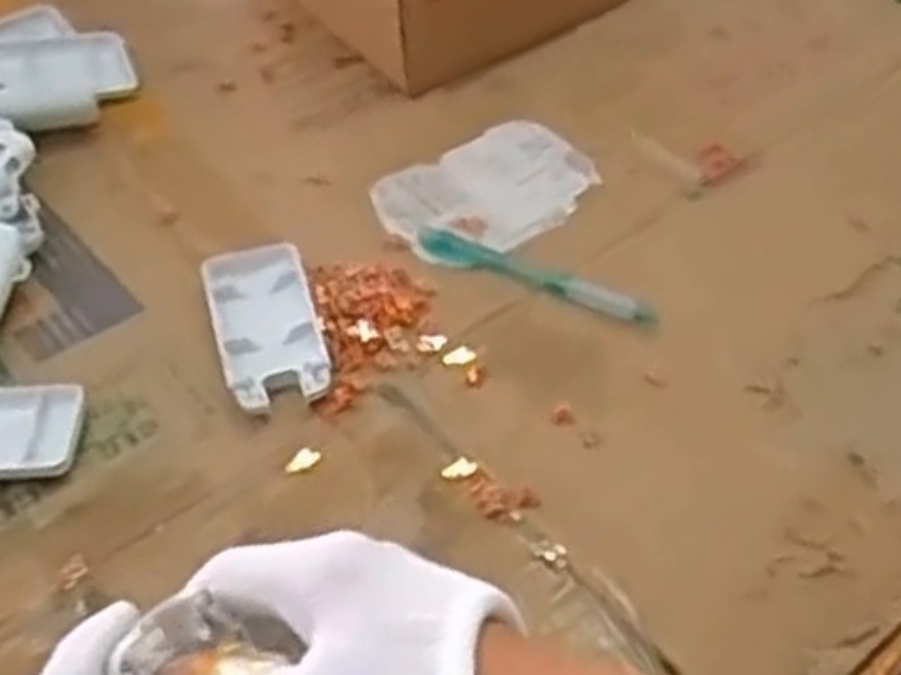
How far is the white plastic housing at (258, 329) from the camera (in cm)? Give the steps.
Endpoints: (224, 254), (264, 414)
Actual span: about 7.9 cm
Span in the image = sqrt((264 - 224)^2 + (414 - 254)^2) = 165 px
Focal length: about 1270 px
Depth = focal length * actual span / span in the image = 1270 * 7.9 / 165 = 60.8 cm
